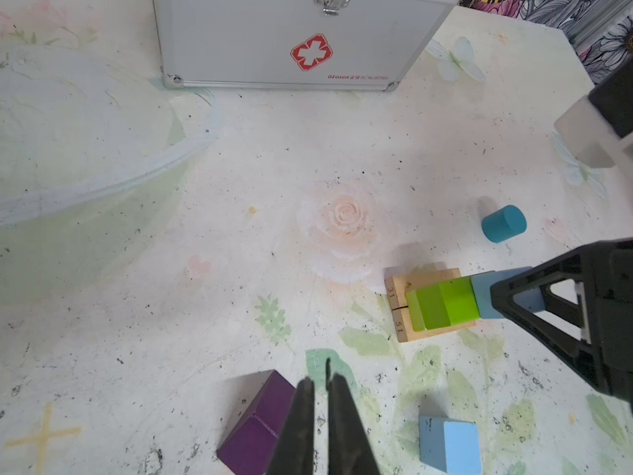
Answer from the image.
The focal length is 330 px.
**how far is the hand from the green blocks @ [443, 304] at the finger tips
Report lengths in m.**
0.167 metres

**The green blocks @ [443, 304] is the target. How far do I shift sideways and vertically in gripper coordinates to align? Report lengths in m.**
right by 0.089 metres, down by 0.074 metres

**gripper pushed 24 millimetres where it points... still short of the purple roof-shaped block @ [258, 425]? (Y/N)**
Y

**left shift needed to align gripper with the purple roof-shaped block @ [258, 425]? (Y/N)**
Y

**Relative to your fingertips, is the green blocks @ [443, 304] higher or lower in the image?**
higher

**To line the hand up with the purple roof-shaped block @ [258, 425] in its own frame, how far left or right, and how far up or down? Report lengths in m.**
left by 0.037 metres, down by 0.105 metres

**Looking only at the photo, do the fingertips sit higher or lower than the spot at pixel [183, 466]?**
higher

